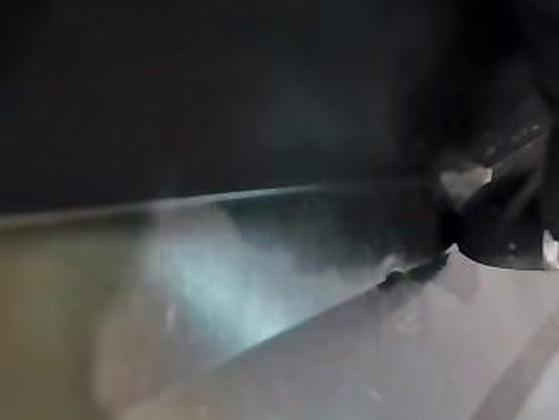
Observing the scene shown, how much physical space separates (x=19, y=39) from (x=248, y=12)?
0.034m

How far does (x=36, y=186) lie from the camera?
83 millimetres

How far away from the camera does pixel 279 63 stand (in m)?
0.093

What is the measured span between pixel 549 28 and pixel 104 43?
0.063m

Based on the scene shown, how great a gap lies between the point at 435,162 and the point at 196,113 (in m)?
0.056

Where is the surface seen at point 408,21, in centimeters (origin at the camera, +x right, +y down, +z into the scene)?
(2.2, -3.1, 9.3)

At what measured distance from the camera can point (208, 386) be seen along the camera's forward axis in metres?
0.087

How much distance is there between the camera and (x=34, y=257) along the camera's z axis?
8.0 centimetres

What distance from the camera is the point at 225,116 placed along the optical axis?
9.5 cm

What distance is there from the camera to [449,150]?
0.384 feet

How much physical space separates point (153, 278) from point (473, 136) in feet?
0.244

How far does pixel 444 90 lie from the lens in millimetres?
106

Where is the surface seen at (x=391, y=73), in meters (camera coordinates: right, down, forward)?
(0.021, -0.025, 0.101)

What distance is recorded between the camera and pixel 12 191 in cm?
8.1

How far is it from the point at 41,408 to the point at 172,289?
0.092 feet

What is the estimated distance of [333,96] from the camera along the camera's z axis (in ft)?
0.328

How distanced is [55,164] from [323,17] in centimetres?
5.0

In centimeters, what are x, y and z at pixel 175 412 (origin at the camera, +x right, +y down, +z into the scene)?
(-1.7, 3.4, 8.2)
